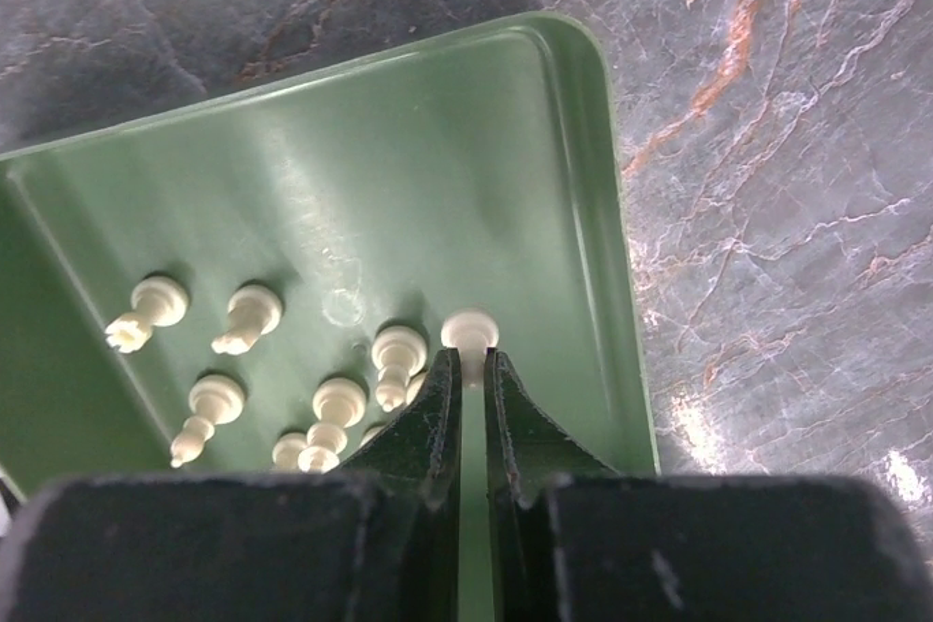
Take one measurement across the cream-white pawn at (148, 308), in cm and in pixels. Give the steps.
Physical size: about 2.8 cm
Opposite edges: (107, 338), (181, 286)
Apparent size = sqrt((181 - 107)^2 + (338 - 286)^2) = 90 px
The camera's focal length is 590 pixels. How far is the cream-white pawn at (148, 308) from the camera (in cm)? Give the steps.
Distance from the camera = focal length * physical size / apparent size = 590 * 2.8 / 90 = 18.4 cm
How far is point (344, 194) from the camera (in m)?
0.190
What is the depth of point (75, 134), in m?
0.180
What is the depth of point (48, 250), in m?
0.192
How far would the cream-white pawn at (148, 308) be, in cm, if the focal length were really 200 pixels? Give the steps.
Distance from the camera = focal length * physical size / apparent size = 200 * 2.8 / 90 = 6.2 cm
